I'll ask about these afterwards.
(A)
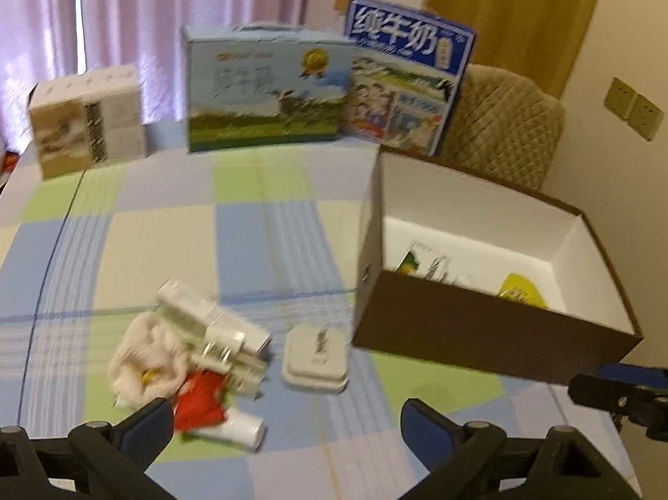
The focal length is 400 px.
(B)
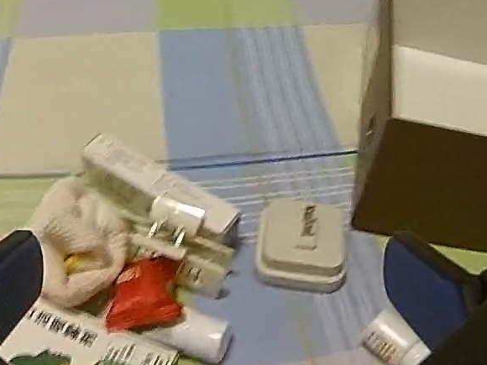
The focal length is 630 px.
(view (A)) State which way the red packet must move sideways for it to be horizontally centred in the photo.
right
